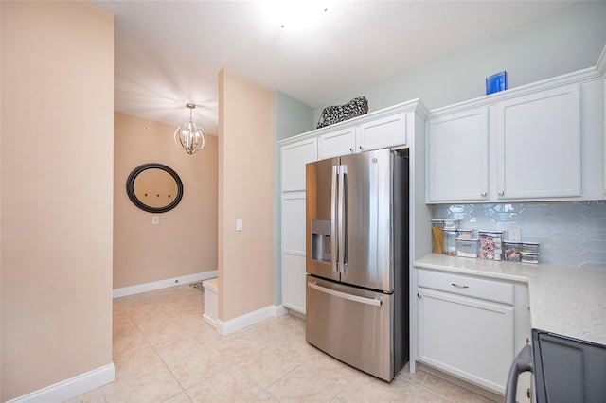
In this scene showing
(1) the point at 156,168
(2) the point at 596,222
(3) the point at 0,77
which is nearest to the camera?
(3) the point at 0,77

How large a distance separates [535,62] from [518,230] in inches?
52.1

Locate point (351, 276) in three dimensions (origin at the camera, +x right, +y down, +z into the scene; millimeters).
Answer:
(392, 606, 2000)

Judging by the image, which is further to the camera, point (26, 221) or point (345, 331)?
point (345, 331)

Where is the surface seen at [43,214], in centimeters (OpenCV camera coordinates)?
(-164, 8, 156)

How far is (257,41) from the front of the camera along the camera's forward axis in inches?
85.2

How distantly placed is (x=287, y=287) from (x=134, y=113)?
344 centimetres

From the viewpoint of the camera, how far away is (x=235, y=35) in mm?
2092

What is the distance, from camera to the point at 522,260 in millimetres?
1899

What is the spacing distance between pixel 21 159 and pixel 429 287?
2811 mm

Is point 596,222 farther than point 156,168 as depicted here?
No

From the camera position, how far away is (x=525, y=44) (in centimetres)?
199

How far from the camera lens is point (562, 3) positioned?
179 cm

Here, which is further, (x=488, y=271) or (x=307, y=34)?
(x=307, y=34)

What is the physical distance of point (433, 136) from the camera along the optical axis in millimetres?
2143

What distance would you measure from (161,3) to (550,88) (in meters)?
2.73

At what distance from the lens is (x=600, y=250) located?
1.69 m

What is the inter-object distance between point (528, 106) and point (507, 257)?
1.13 m

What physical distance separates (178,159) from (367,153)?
360 centimetres

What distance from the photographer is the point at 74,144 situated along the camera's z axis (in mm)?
1674

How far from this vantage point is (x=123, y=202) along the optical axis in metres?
3.74

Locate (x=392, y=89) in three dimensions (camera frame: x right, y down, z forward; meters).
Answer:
(0.98, -1.23, 2.74)

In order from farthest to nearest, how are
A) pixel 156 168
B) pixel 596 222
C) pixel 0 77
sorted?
pixel 156 168, pixel 596 222, pixel 0 77
